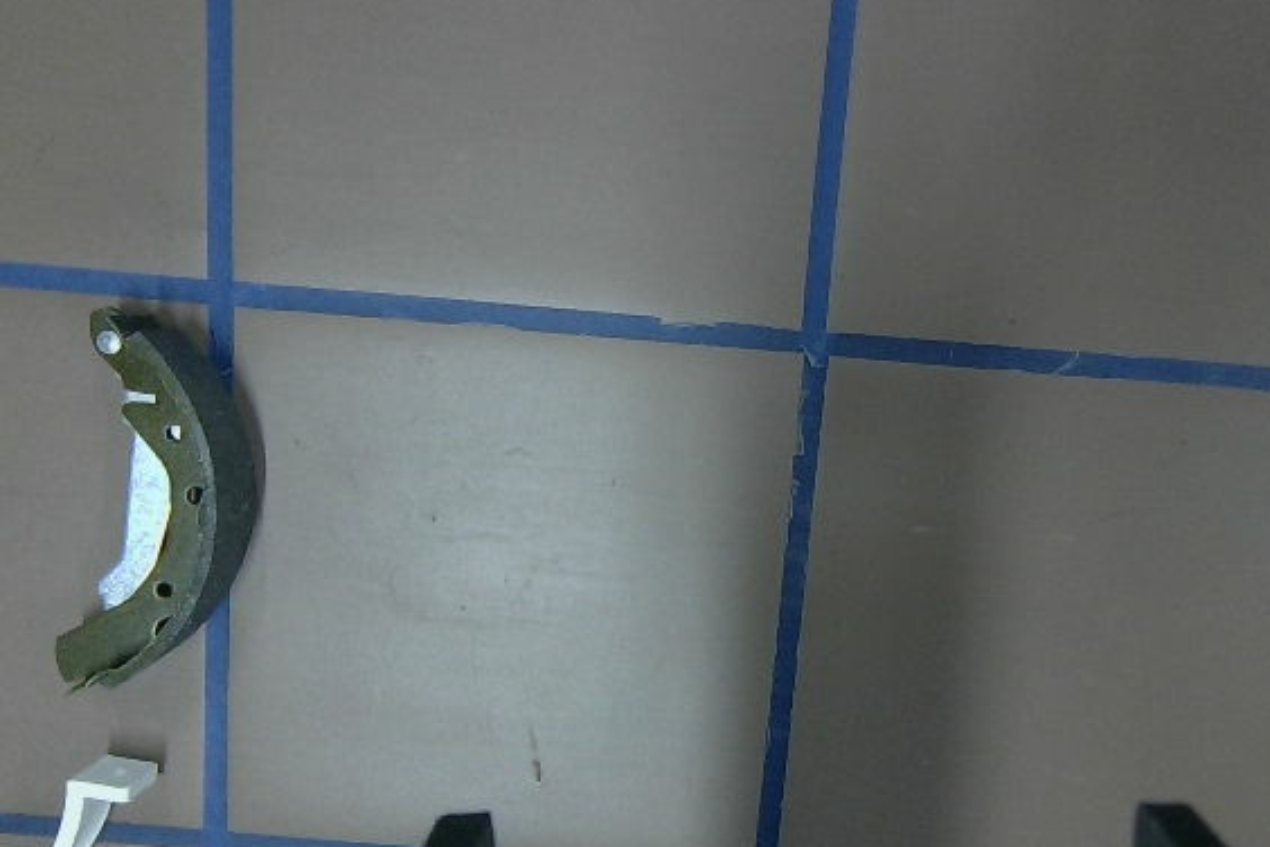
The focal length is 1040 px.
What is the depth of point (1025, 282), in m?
0.419
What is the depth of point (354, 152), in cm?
40.9
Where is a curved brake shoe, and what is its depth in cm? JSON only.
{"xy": [192, 474], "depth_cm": 41.0}
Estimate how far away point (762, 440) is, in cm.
42.9
